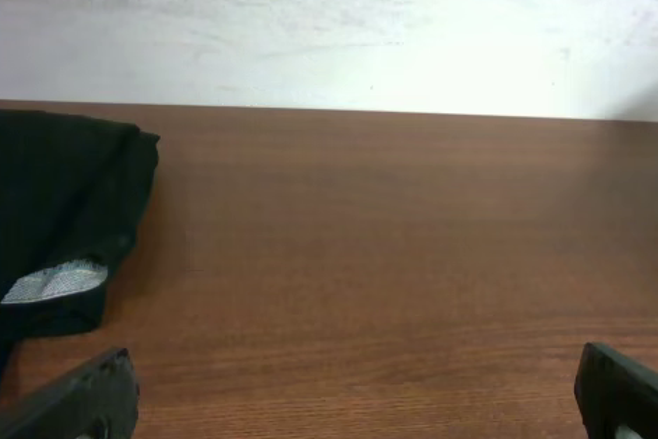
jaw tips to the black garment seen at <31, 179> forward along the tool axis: 0.222 m
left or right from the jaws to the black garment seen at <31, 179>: Left
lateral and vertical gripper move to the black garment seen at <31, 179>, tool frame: 0.231 m left, then 0.048 m down
